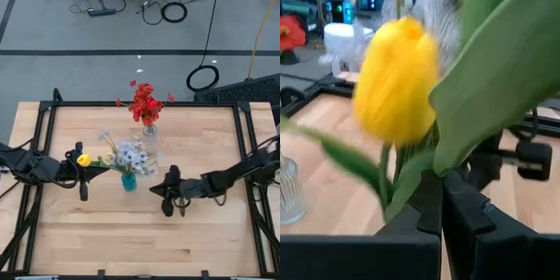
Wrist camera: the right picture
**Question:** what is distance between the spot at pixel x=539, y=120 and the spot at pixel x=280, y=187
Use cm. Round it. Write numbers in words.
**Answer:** sixty-five centimetres

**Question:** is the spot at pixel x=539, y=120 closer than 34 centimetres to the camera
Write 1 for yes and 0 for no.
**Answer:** 0

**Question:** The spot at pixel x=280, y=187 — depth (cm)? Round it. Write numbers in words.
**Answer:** thirty-four centimetres

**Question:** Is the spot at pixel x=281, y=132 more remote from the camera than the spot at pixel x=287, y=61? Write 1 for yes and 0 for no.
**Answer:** 0

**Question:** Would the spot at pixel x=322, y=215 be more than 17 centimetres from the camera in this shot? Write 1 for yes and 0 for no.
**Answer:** 1

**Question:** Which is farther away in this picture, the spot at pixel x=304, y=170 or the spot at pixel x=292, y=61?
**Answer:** the spot at pixel x=292, y=61

